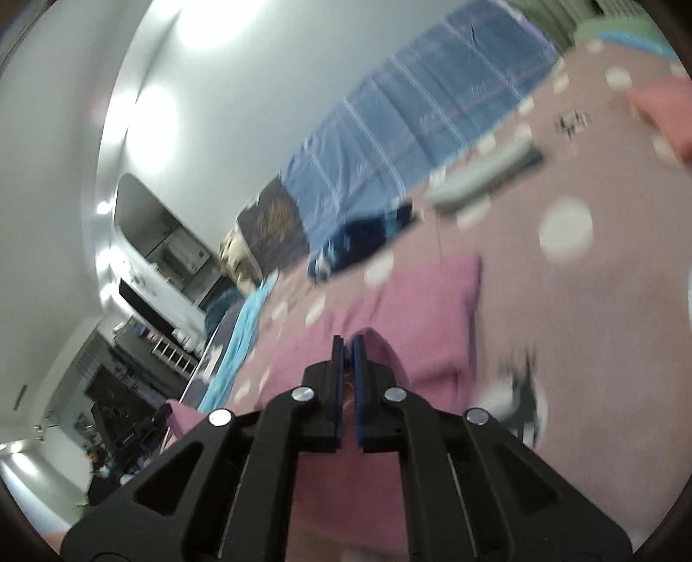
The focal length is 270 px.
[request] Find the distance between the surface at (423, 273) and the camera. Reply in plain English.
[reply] The distance from the camera to the surface at (423, 273) is 369 mm.
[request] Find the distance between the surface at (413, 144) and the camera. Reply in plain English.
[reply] The distance from the camera to the surface at (413, 144) is 906 mm.
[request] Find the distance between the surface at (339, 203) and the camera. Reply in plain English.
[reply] The distance from the camera to the surface at (339, 203) is 1165 mm.
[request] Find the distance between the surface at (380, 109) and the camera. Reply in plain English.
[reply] The distance from the camera to the surface at (380, 109) is 952 mm.
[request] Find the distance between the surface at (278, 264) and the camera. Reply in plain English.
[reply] The distance from the camera to the surface at (278, 264) is 1467 mm.
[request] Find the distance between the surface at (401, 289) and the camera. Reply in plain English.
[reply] The distance from the camera to the surface at (401, 289) is 385 mm.
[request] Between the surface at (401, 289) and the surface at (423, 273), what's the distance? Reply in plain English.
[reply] Between the surface at (401, 289) and the surface at (423, 273), the distance is 41 mm.
